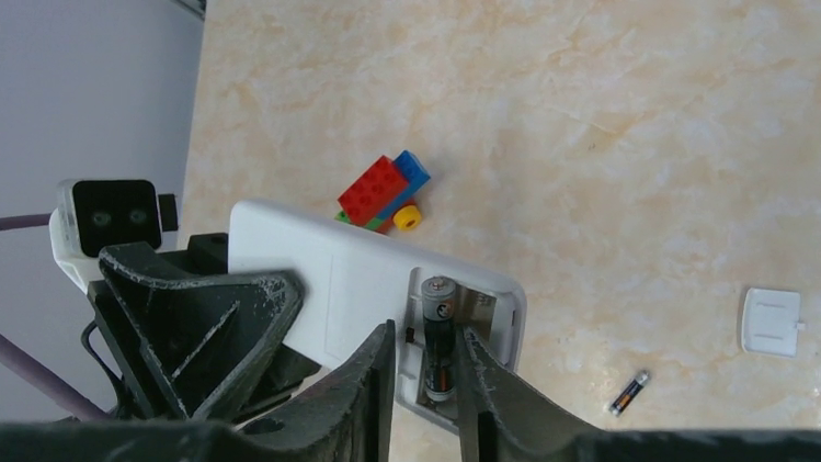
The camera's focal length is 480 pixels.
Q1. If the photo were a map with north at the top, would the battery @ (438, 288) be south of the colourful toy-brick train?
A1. yes

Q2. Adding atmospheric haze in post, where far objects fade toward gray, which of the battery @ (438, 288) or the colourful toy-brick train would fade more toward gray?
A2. the colourful toy-brick train

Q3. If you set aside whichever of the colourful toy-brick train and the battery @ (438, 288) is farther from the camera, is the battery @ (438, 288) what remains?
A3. yes

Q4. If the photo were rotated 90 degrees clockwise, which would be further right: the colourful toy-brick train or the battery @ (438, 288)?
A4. the colourful toy-brick train

